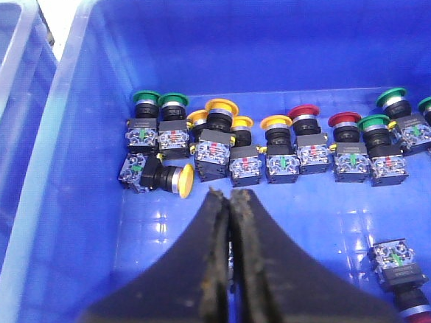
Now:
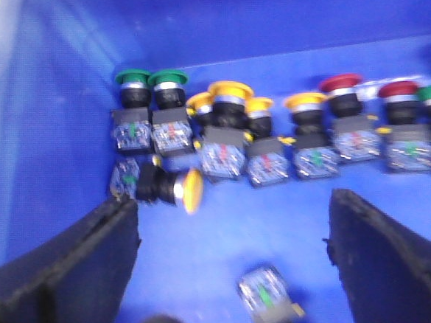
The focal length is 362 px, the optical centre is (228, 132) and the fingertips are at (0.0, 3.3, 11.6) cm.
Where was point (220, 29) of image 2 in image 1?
[217, 65]
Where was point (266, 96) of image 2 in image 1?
[247, 116]
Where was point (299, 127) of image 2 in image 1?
[271, 140]
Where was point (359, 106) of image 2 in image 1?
[316, 128]
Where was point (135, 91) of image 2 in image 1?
[148, 106]
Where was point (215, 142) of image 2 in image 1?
[208, 140]
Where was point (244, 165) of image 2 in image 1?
[228, 163]
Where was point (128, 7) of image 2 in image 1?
[154, 41]
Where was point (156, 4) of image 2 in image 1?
[174, 40]
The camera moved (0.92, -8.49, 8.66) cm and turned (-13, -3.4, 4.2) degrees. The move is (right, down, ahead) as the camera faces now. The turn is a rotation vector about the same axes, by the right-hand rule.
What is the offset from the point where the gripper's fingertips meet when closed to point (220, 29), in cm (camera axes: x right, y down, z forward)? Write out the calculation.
Match in image 1: (217, 65)
Lens distortion: small
Without the rotation = (217, 65) rotated by (13, 3.4, -4.2) degrees = (230, -25)
Parallax in y = -25 - 29 = -54 px
Pixels from centre = -25 - 132 = -157 px
Depth = (focal length * move down - pixels from centre * move ahead) / parallax = (362 * (-8.49) - (-157) * 8.66) / (-54) = (-3073.38 - (-1359.62)) / (-54) = -1713.76 / (-54) = 31.7 cm
Right of the camera = (x - centre x) * depth / focal length = (220 - 228) * 31.7 / 362 = -0.7 cm
Down from the camera = (y - centre y) * depth / focal length = (29 - 132) * 31.7 / 362 = -9.0 cm
From the fingertips = (right, down, depth) - fingertips = (-0.7, -9.0, 31.7) - (0.0, 3.3, 11.6) = (-0.7, -12.3, 20.1) cm
Between the fingers? no
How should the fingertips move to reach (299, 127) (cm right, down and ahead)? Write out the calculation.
Match in image 1: (271, 140)
Lens distortion: small
Without the rotation = (271, 140) rotated by (13, 3.4, -4.2) degrees = (292, 52)
Parallax in y = 52 - 127 = -75 px
Pixels from centre = 52 - 132 = -80 px
Depth = (focal length * move down - pixels from centre * move ahead) / parallax = (362 * (-8.49) - (-80) * 8.66) / (-75) = (-3073.38 - (-692.8)) / (-75) = -2380.58 / (-75) = 31.7 cm
Right of the camera = (x - centre x) * depth / focal length = (299 - 228) * 31.7 / 362 = 6.2 cm
Down from the camera = (y - centre y) * depth / focal length = (127 - 132) * 31.7 / 362 = -0.4 cm
From the fingertips = (right, down, depth) - fingertips = (6.2, -0.4, 31.7) - (0.0, 3.3, 11.6) = (6.2, -3.7, 20.1) cm
Between the fingers? no
